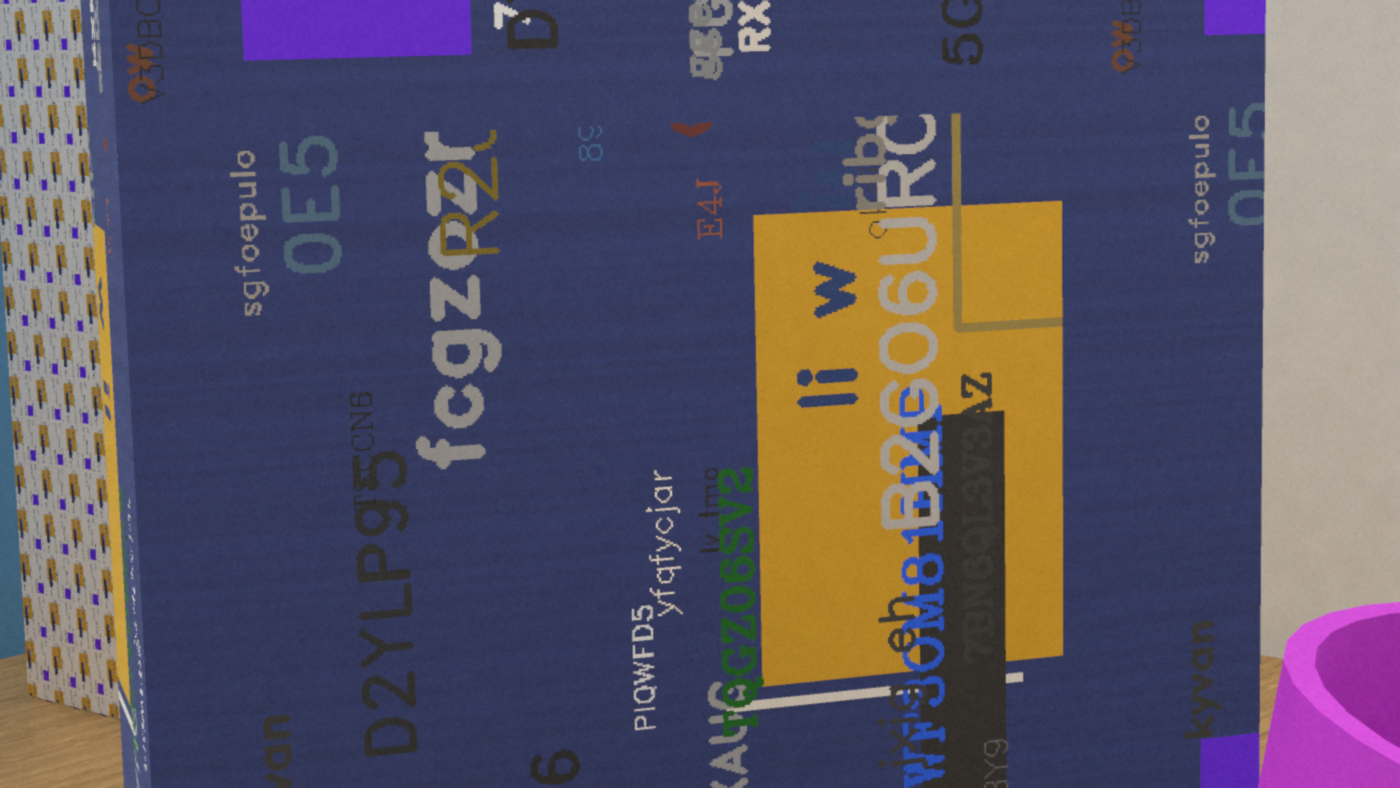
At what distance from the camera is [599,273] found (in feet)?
1.537

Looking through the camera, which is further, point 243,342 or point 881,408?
point 881,408

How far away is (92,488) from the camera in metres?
3.446

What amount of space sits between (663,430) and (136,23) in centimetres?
11.7

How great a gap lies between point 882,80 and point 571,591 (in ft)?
0.358

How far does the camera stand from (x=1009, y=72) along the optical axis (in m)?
0.488

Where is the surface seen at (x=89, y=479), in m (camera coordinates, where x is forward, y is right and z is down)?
(3.447, -0.802, 0.112)

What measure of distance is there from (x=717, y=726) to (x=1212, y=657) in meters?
0.103

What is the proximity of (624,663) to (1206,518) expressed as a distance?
120 millimetres

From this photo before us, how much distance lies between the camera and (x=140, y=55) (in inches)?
17.29

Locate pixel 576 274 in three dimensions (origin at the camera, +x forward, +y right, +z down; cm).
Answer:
(46.7, -2.2, -2.1)

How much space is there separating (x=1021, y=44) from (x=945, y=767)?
0.138 m

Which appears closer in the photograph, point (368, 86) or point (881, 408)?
point (368, 86)

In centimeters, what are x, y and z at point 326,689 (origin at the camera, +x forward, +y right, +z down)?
(46.3, -6.6, 5.2)

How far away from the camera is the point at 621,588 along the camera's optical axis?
0.477 meters

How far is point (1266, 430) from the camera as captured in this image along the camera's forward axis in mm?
3637

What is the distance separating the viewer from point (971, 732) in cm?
50.3

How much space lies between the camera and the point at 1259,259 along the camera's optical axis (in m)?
0.509

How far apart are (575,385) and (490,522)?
1.13 inches

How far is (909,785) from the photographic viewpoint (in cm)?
50.1
